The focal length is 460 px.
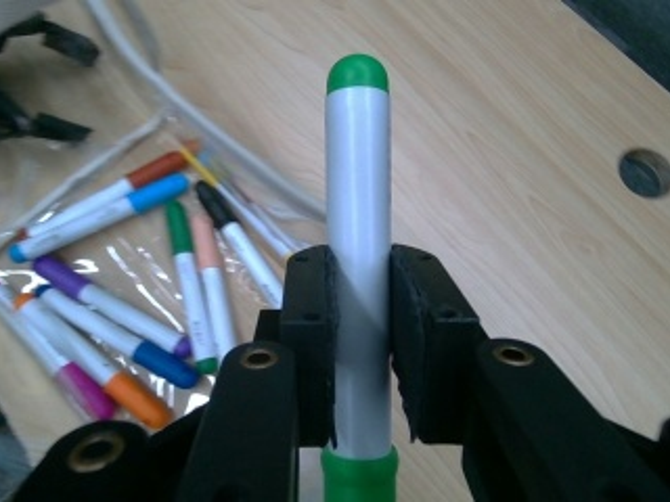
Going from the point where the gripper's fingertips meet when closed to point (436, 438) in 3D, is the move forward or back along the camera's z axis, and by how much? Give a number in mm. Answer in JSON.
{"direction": "back", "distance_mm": 32}

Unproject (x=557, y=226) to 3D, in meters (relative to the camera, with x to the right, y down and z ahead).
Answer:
(0.182, -0.020, 0.375)

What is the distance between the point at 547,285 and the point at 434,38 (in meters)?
0.249

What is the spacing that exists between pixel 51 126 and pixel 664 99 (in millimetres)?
530

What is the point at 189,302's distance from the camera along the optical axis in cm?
31.9

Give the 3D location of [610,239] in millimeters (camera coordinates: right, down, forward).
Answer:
(224, -9, 376)

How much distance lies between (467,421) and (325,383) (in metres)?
0.025

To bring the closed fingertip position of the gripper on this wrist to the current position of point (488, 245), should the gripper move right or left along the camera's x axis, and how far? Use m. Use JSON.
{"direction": "right", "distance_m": 0.117}

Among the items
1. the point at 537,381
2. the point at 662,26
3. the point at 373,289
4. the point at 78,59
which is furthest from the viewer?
the point at 662,26

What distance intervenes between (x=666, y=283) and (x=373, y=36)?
32.7 centimetres

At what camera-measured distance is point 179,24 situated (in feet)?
1.376

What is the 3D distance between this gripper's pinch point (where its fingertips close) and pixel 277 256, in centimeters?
23.8

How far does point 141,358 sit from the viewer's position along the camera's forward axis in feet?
0.994

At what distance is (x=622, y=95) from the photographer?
0.424m

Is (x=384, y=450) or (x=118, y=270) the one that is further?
(x=118, y=270)

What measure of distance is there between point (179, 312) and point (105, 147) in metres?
0.159

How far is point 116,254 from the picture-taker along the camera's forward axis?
34.2 cm

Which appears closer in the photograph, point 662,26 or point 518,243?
point 518,243

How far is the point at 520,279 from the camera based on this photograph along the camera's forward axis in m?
0.358

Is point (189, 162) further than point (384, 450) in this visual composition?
Yes

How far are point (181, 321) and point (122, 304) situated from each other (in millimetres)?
42

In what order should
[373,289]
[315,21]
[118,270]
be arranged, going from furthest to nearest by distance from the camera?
[315,21]
[118,270]
[373,289]

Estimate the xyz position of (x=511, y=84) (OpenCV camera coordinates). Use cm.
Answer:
(16.1, -15.2, 41.9)

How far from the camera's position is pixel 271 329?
0.091 meters

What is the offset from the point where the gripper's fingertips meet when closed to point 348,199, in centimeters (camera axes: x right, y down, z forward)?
(-0.2, -1.8, -1.1)

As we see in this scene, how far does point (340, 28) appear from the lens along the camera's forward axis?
428 mm

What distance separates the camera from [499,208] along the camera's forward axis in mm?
377
